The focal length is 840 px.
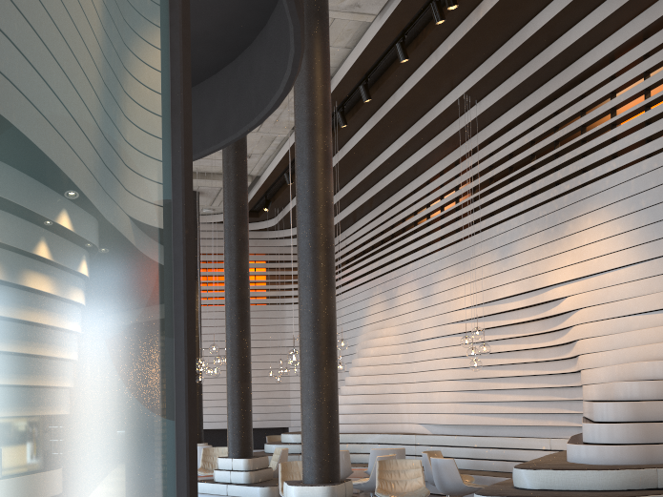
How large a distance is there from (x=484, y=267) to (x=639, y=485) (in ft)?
19.8

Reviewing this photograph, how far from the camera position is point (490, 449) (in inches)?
493

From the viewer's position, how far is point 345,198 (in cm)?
1728

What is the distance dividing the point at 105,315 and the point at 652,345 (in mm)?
7654

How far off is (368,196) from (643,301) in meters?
8.39

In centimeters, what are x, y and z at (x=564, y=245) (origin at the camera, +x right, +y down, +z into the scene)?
(282, -3, 1029)

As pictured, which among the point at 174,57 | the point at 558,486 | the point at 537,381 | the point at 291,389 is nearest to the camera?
the point at 174,57

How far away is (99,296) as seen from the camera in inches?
47.8

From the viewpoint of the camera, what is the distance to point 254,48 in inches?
117

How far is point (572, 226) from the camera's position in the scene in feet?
33.2

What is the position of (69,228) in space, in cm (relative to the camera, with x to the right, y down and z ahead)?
(-37, -3, 119)

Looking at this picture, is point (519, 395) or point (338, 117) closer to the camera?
point (519, 395)

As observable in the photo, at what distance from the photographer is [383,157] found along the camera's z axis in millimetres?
14730

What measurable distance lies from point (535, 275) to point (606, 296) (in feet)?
5.25

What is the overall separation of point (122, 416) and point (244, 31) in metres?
1.93

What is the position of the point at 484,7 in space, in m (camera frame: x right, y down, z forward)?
(1.70, -2.66, 9.83)

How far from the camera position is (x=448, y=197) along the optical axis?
543 inches

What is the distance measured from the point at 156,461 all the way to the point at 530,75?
10.0 m

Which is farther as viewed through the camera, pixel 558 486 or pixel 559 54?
pixel 559 54

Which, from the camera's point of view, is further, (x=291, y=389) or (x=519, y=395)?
(x=291, y=389)

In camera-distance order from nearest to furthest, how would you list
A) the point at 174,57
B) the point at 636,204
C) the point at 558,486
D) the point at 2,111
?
the point at 2,111 < the point at 174,57 < the point at 558,486 < the point at 636,204

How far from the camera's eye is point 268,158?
16.4m

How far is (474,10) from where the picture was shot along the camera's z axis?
33.0 ft
